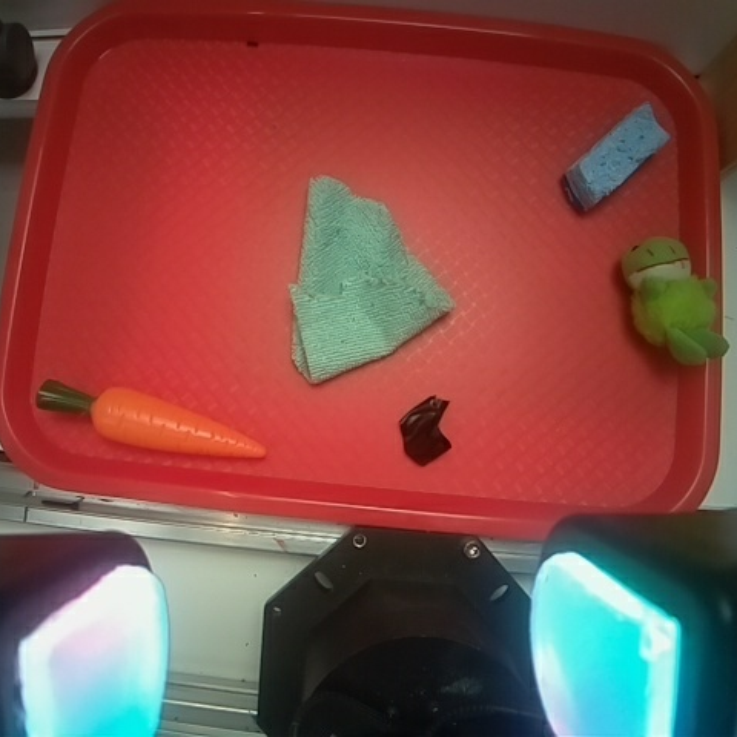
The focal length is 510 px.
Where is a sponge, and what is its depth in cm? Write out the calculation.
Pixel: (636, 138)
Edge pixels: (570, 199), (656, 120)
Size in the image = √((656 - 570)² + (199 - 120)²) = 117 px
Physical size ≈ 7.0 cm
Distance = focal length × physical size / size in the image = 510 × 7.0 / 117 = 30.5 cm
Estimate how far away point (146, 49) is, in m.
0.32
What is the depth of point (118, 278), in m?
0.30
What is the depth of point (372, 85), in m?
0.31
